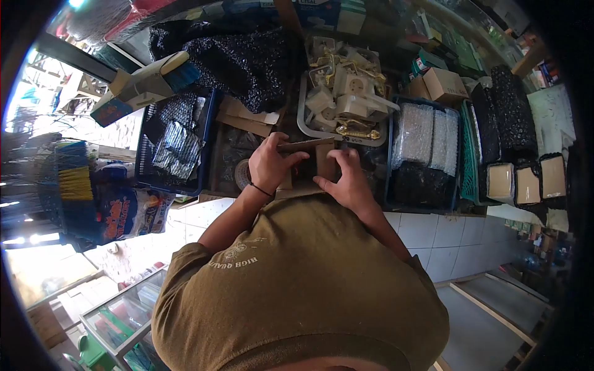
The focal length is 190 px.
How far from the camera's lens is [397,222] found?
49.44 inches

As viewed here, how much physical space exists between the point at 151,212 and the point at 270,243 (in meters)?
0.623

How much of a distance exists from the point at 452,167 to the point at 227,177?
2.049 ft

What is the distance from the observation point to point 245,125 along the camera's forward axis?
482 millimetres

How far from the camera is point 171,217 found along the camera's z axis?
4.400ft

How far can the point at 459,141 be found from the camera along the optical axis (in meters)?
0.345

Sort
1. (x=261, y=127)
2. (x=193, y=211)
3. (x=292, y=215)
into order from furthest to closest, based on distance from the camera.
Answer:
(x=193, y=211) > (x=261, y=127) > (x=292, y=215)

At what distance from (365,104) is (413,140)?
0.477 ft

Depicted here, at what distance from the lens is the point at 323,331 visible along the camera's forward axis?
0.124 meters

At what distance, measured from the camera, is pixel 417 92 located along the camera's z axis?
38.4 cm

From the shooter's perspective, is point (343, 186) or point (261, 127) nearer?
point (343, 186)

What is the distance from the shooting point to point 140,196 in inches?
19.32

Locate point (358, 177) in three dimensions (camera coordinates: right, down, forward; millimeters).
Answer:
(125, -20, 328)

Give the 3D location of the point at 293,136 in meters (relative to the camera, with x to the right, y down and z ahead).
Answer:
(0.011, -0.145, 0.516)

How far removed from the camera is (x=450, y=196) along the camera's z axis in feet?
1.244

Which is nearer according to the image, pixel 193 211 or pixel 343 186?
pixel 343 186

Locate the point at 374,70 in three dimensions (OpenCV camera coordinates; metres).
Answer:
(0.242, -0.339, 0.428)

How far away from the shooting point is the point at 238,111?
475mm

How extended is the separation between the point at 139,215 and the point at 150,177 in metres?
0.147

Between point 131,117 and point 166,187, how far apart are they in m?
1.899

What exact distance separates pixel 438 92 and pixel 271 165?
45.3 centimetres

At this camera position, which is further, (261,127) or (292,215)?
(261,127)

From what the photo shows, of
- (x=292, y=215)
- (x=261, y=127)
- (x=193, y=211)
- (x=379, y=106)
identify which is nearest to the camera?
(x=292, y=215)
